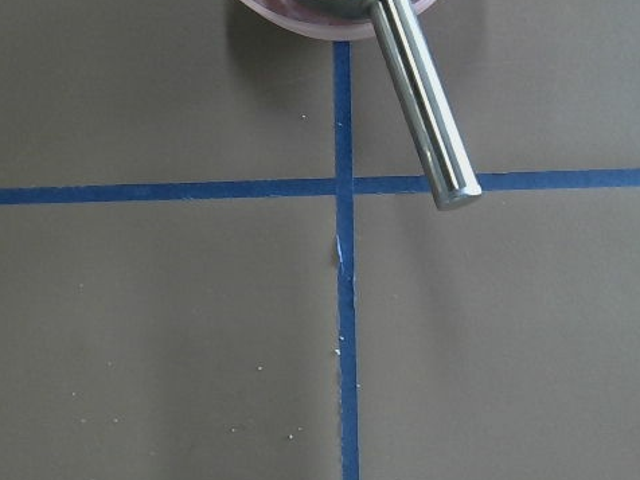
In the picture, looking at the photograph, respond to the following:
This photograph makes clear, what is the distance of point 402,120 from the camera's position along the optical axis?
356mm

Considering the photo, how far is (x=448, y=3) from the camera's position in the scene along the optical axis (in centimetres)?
35.5

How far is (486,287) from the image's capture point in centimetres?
34.8

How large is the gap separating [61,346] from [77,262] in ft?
0.165

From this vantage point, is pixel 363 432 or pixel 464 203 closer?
pixel 464 203

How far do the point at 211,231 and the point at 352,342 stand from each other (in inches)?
4.10

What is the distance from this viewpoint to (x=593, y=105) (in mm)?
345

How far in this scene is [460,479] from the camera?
1.140ft

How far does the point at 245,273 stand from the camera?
36.4 centimetres

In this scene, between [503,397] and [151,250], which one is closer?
[503,397]

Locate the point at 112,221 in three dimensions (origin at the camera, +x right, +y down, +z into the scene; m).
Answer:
(-0.123, -0.011, 0.373)

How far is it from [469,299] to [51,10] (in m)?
0.302

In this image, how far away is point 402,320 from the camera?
35.3cm

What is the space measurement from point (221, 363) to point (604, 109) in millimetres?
262

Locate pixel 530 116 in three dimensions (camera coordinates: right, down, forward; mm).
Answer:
(119, -70, 348)

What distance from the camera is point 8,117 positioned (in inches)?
15.01

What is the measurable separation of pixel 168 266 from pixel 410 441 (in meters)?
0.172

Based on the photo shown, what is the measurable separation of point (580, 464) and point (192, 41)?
0.329 metres

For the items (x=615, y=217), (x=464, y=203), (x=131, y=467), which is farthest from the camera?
(x=131, y=467)

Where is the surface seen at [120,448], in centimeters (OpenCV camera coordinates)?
(-11.7, 12.2, 36.9)

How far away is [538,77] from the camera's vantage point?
34.8 cm

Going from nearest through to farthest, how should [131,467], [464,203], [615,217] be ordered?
[464,203] → [615,217] → [131,467]

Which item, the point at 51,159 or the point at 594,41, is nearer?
the point at 594,41
